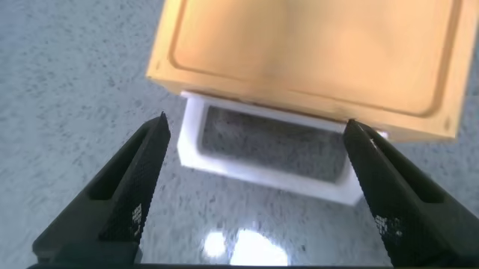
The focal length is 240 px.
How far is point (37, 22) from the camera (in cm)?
25.8
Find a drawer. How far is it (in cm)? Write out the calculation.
Position in the image: (337, 60)
Edge pixels: (147, 70), (468, 70)
Size in pixels = 468 - 147 = 321 px
Real size ≈ 19.8 cm
Distance from the camera = focal length * real size / size in pixels = 240 * 19.8 / 321 = 14.8 cm
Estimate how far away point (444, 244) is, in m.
0.063
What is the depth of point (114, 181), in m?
0.088
